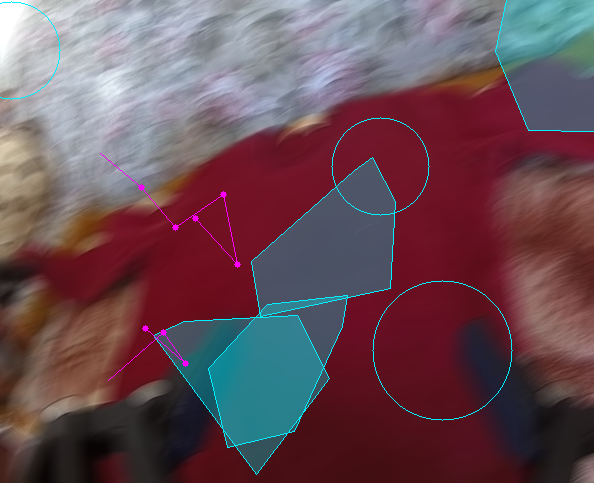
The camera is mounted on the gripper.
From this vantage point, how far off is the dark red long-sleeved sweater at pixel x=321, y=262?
Estimated at 23.3 cm.

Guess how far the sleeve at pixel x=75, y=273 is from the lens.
48.5 cm or so.

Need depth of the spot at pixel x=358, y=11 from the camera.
The depth is 32.3 cm.

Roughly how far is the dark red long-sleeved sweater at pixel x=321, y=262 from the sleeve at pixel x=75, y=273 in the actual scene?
Just about 47.6 cm.

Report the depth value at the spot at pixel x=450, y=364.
14.8 cm, roughly.

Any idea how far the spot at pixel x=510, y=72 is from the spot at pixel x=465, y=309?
Straight line: 23.0 cm.

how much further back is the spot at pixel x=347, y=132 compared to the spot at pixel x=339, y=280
Roughly 12.7 cm.

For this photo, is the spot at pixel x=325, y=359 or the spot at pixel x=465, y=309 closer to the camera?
Should be the spot at pixel x=465, y=309.

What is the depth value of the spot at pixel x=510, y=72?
Roughly 23.2 cm.

